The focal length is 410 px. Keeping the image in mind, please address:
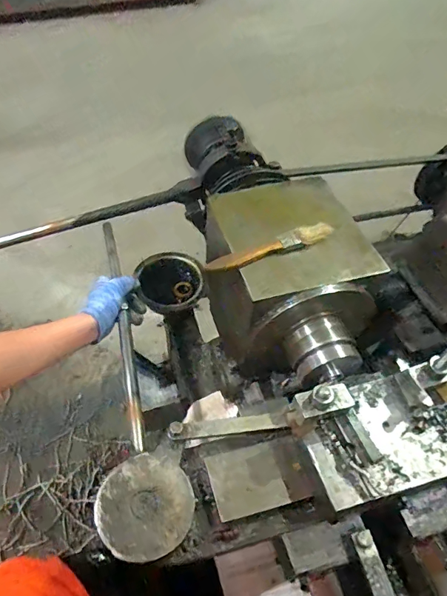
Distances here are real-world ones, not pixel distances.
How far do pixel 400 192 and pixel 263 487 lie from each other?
21.53 inches

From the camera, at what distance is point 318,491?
1.418 ft

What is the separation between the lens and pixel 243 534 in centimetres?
42.2

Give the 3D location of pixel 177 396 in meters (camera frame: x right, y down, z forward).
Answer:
(-0.083, 0.177, 0.728)

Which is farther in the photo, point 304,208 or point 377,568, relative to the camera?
point 304,208

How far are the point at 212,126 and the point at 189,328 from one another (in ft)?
1.119

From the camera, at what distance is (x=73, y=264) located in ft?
2.262

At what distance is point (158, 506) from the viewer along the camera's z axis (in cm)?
41.1

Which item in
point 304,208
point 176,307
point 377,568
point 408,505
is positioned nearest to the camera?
point 377,568

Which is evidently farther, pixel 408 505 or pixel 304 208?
pixel 304 208

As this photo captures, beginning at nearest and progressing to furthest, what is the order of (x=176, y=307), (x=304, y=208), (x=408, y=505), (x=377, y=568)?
(x=377, y=568) → (x=408, y=505) → (x=304, y=208) → (x=176, y=307)

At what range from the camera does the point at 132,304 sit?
2.051 ft

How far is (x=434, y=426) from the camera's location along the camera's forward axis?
448 mm

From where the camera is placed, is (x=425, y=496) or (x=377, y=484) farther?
(x=425, y=496)

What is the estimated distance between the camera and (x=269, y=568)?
504 millimetres

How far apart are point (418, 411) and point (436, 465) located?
5.5cm

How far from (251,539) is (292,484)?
0.228 feet

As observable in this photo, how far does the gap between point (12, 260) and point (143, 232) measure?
30.2cm

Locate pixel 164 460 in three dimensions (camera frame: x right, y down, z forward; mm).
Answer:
(-64, 176, 436)

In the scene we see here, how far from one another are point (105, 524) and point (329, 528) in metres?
0.231

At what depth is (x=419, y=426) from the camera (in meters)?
0.447

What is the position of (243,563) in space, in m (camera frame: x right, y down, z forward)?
(0.024, 0.333, 0.512)

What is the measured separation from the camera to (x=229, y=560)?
1.691 ft
